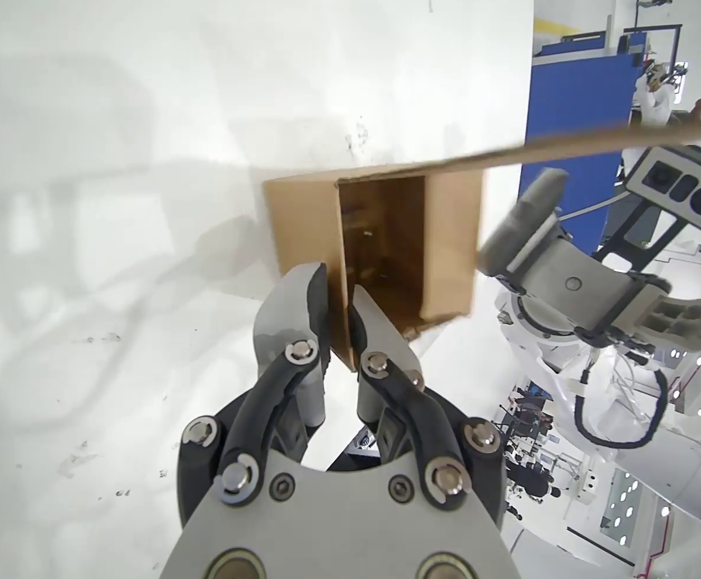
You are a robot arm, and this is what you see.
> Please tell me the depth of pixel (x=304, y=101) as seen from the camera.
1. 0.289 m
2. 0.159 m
2. 0.159 m
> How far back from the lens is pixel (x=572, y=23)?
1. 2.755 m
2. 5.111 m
1. 2.755 m
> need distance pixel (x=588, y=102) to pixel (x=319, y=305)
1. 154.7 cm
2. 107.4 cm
2. 107.4 cm
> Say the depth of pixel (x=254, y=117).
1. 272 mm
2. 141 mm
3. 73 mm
2. 141 mm
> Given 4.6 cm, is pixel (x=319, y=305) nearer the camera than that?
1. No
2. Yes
1. No
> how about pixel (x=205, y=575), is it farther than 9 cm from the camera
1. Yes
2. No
2. No
